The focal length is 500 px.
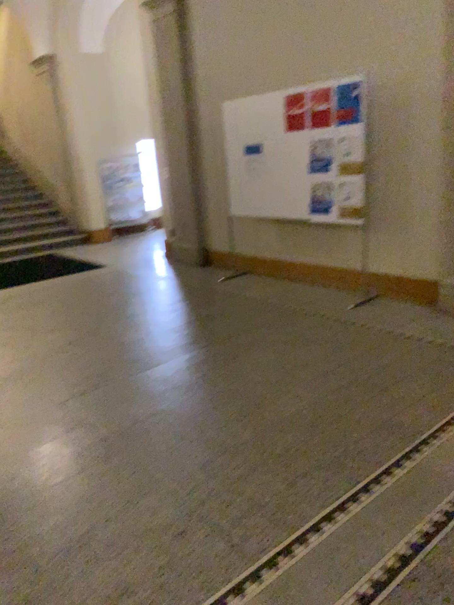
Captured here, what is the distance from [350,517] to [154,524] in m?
0.78

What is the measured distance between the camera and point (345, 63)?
4.41 metres

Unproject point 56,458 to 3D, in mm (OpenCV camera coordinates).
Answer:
(-859, 826, 2541)

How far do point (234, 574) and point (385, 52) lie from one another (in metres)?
4.03

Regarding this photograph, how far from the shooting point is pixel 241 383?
321 cm

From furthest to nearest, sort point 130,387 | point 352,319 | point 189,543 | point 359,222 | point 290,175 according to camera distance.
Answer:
point 290,175, point 359,222, point 352,319, point 130,387, point 189,543

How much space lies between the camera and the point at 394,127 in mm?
4223

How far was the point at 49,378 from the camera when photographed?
3.54m

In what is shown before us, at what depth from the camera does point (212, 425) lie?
2729 mm

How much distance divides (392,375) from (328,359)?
47 centimetres

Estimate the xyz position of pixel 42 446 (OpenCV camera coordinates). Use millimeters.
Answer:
(-973, 801, 2658)

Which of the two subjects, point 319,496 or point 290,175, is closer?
point 319,496

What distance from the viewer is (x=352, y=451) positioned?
240 cm

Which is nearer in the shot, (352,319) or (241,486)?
(241,486)

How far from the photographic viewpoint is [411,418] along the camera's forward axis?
104 inches

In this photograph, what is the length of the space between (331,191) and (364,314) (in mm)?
1158

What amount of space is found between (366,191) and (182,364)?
2336 millimetres

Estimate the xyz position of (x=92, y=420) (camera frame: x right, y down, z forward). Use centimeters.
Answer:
(-77, 72, 288)

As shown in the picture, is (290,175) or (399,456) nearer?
(399,456)

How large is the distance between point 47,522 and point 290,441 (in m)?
1.18

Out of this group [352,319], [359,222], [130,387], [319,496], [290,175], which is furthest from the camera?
[290,175]

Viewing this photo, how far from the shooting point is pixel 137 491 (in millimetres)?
2240

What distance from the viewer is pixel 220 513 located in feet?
6.77
